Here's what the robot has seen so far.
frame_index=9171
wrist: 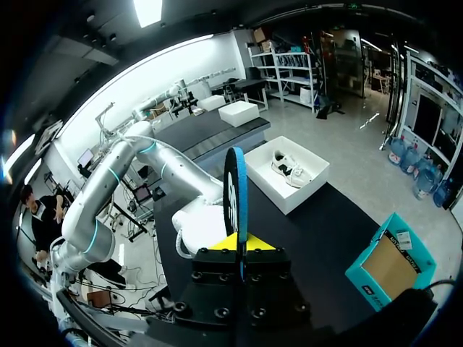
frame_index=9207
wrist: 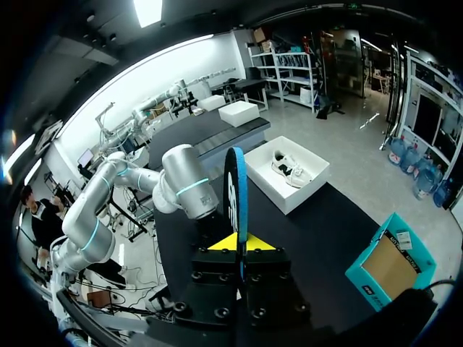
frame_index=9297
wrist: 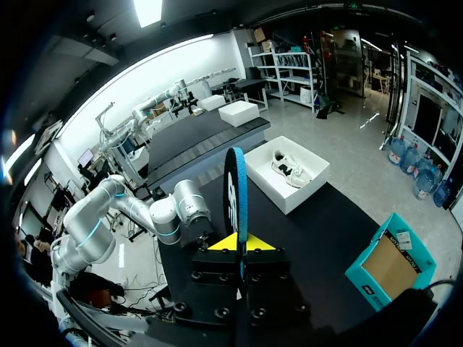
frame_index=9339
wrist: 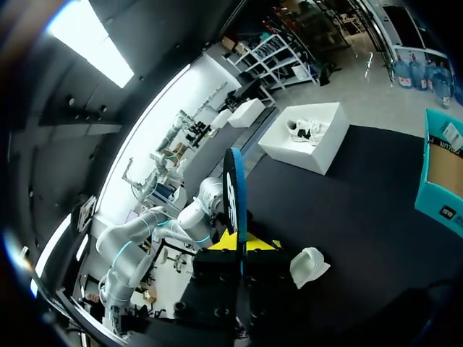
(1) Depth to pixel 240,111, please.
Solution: 5.0 feet
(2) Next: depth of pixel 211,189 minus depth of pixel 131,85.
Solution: -7.5 feet
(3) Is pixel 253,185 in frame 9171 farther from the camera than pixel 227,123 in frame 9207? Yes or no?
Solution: no
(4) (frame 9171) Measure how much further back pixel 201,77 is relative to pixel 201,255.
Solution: 9.7 feet
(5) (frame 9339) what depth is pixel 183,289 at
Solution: 6.2 feet
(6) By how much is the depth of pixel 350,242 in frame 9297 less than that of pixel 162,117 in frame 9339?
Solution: 11.0 feet
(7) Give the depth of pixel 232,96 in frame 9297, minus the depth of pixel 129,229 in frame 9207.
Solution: 5.2 feet
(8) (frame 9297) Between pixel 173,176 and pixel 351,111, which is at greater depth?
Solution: pixel 351,111
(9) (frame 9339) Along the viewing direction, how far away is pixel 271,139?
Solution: 2.7 feet
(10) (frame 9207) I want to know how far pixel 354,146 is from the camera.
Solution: 6.4 feet
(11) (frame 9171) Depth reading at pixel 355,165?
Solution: 5.5 feet
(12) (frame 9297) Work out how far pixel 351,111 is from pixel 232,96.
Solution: 10.0 feet
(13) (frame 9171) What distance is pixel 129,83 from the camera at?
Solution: 8.9 feet
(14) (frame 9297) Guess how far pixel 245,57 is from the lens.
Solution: 11.9 feet
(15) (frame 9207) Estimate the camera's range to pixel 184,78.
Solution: 11.3 feet
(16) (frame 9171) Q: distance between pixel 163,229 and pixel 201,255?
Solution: 2.9 feet
